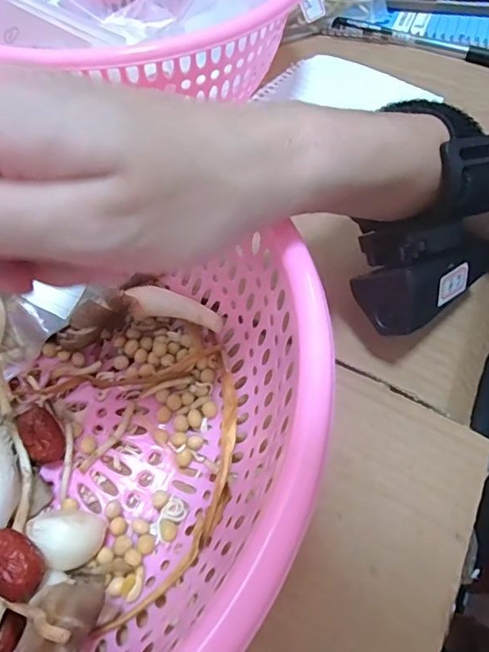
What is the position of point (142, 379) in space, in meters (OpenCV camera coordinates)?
(-0.050, 0.025, 0.244)

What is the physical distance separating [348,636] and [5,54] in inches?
11.82

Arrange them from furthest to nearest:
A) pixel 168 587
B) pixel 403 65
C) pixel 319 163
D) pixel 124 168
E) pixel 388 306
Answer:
pixel 403 65 > pixel 388 306 > pixel 168 587 > pixel 319 163 > pixel 124 168

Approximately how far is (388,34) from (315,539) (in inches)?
14.83

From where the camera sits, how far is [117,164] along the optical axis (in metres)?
0.122

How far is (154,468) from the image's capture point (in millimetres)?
231

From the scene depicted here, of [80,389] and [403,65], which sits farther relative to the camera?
[403,65]

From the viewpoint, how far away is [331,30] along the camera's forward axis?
41.2 centimetres

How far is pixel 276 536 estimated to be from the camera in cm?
14.1

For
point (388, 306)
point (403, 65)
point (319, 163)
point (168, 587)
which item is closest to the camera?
point (319, 163)

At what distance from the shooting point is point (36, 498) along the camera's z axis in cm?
21.6

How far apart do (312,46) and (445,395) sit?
0.309m

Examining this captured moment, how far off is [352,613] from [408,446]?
2.79 inches

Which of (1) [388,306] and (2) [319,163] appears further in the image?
(1) [388,306]

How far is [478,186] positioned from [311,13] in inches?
11.48

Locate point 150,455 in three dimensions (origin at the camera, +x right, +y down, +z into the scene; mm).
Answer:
(-44, 59, 234)

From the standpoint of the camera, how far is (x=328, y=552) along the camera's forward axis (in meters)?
0.212

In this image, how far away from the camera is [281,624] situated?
0.667 ft

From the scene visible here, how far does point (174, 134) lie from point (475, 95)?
0.317 m

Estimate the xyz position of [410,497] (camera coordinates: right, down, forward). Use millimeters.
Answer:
(71, 72, 222)

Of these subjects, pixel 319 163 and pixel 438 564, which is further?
pixel 438 564

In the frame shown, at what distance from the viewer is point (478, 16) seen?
15.90 inches

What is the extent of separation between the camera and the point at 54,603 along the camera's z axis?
0.172m
